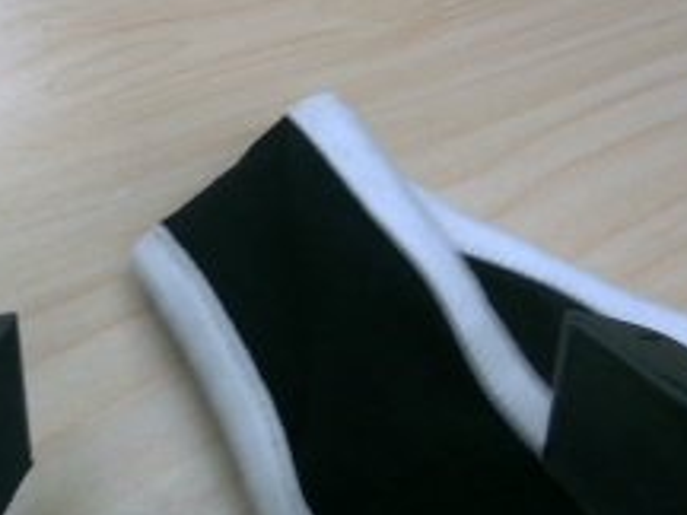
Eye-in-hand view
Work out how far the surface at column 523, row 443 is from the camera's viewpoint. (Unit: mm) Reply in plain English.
The z-distance from the camera to the surface at column 523, row 443 is 103 mm.
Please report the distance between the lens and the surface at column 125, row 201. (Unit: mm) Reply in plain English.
The camera is separated from the surface at column 125, row 201 by 138 mm.
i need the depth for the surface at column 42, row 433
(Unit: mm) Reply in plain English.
The surface at column 42, row 433 sits 108 mm from the camera.
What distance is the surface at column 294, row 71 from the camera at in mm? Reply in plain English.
The depth of the surface at column 294, row 71 is 171 mm.
